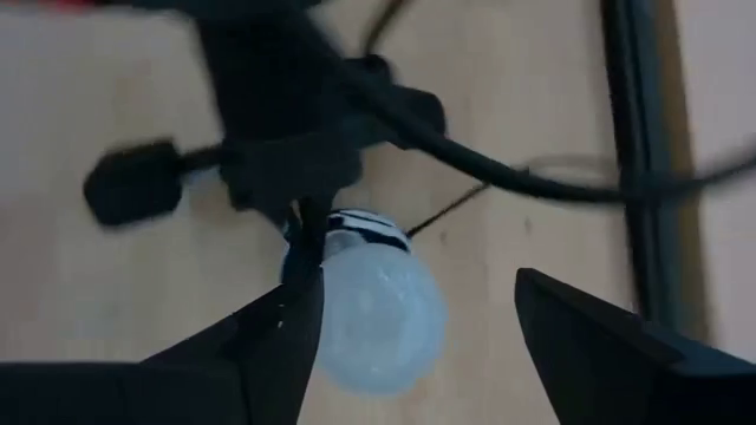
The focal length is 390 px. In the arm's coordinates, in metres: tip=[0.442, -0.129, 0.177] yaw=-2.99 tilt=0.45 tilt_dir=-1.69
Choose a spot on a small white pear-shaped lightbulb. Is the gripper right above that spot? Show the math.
Small white pear-shaped lightbulb: at (377, 309)
Spot straight below the gripper: (396, 268)
Offset right in the image ≈ -0.008 m
Offset up in the image ≈ -0.016 m
Image right, in the arm's axes = (cos(yaw), sin(yaw)) = (cos(-2.99), sin(-2.99)) = (-0.989, -0.151)
Image up, in the arm's axes = (-sin(yaw), cos(yaw)) = (0.151, -0.989)
Move = offset right * image right + offset up * image up = -0.008 * (-0.989, -0.151) + (-0.016) * (0.151, -0.989) = (0.005, 0.017) m
Target = tip + move = (0.442, -0.129) + (0.005, 0.017) = (0.447, -0.112) m
Distance to move = sqrt(0.005^2 + 0.017^2) = 0.018 m
Lined up (within 0.02 m)? 0.018 < 0.02, so yes
